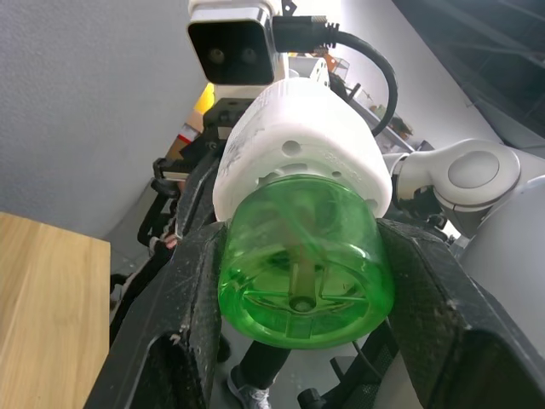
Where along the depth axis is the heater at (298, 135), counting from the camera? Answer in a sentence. The estimated depth of the heater at (298, 135) from the camera is 3.8 in.
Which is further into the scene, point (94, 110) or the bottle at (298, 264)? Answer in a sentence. In terms of distance to the camera, between point (94, 110) and the bottle at (298, 264) the larger belongs to point (94, 110).
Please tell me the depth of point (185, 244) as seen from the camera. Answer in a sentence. Along the camera's viewing axis, point (185, 244) is 3.2 in out.
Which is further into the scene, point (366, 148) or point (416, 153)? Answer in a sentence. Between point (366, 148) and point (416, 153), the greater distance from the camera belongs to point (416, 153).
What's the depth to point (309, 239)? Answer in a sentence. Looking through the camera, point (309, 239) is about 3.4 in away.
